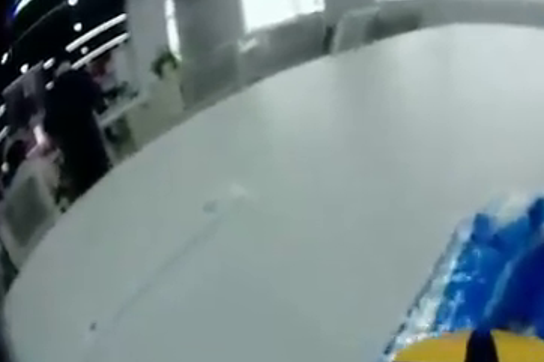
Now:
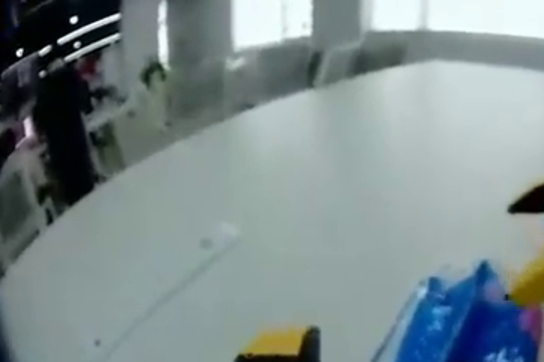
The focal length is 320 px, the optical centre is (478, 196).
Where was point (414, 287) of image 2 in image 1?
[454, 229]
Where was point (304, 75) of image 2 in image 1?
[319, 49]
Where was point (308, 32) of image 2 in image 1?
[321, 7]
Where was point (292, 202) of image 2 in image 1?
[309, 156]
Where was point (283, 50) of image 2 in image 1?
[295, 26]
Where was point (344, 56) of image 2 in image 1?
[359, 23]
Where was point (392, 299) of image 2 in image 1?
[426, 249]
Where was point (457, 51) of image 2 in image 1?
[475, 16]
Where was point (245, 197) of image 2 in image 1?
[258, 157]
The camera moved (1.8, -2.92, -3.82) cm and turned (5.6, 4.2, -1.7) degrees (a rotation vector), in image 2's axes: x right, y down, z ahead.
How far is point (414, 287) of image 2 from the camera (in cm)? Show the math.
In image 1: (454, 229)
Lens distortion: small
With the camera's turn undone = (454, 229) rotated by (-5.6, -4.2, 1.7) degrees = (428, 260)
Parallax in y = 260 - 287 = -27 px
Pixels from centre = 260 - 196 = 64 px
Depth = (focal length * move down - pixels from centre * move ahead) / parallax = (320 * (-2.92) - 64 * (-3.82)) / (-27) = (-934.4 - (-244.48)) / (-27) = -689.92 / (-27) = 25.6 cm
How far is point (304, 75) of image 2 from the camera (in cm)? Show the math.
In image 1: (319, 49)
Lens distortion: too large to triangulate
Depth ≈ 207.3 cm
